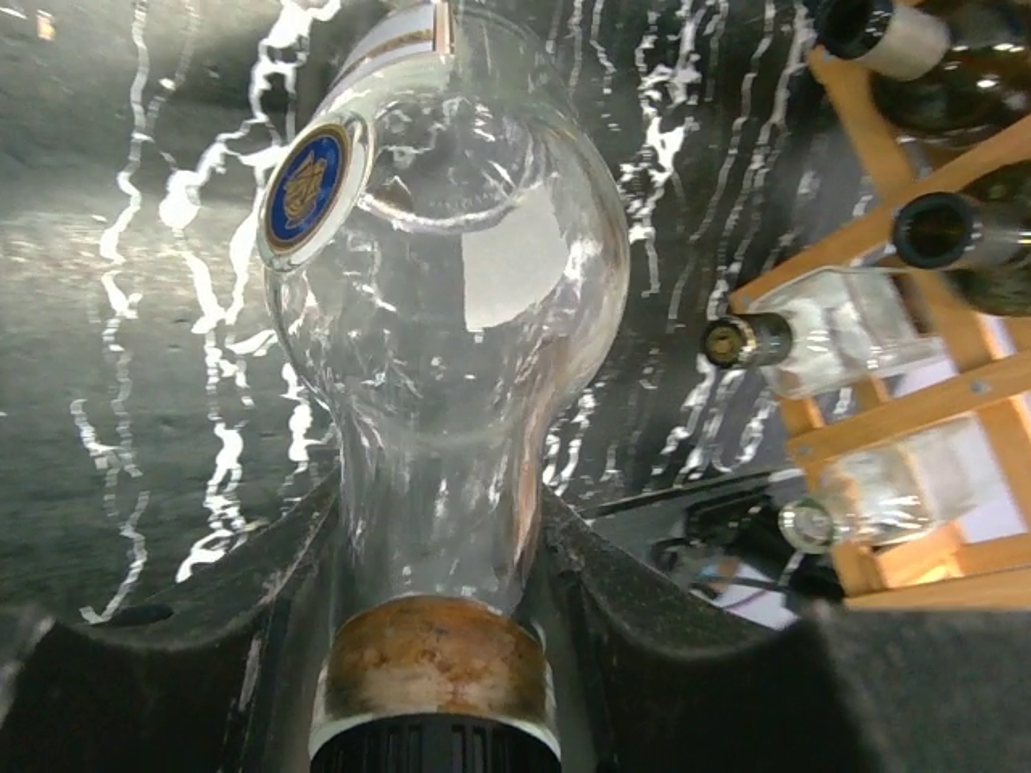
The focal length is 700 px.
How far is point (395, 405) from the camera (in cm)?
10.2
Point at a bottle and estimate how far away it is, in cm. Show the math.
Pixel: (1028, 240)
Opposite edges: (1018, 163), (1018, 316)
Apparent size = 316 − 163 = 153 px
Actual size ≈ 6.9 cm
Depth = focal length × actual size ÷ apparent size = 700 × 6.9 ÷ 153 = 31.6 cm
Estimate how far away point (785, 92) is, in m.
0.420
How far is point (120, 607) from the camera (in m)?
0.304
